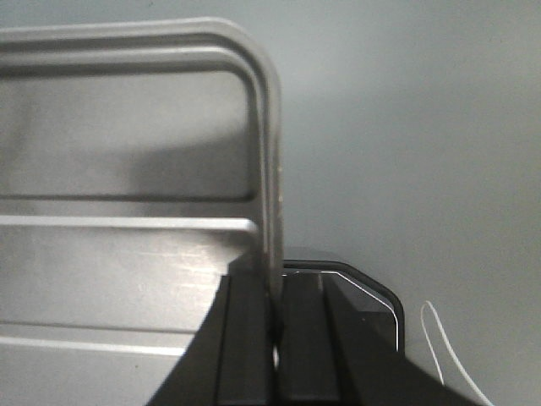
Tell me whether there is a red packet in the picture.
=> No, there is no red packet in view.
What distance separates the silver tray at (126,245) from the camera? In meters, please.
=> Maybe 0.14m.
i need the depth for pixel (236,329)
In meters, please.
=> About 0.09m.
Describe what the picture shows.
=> A silver metal tray with raised ridges lies on a plain grey surface, with dark gripper fingers at the bottom edge, a black rounded-corner object partly hidden behind them, and a thin white cord-like loop at the lower right.
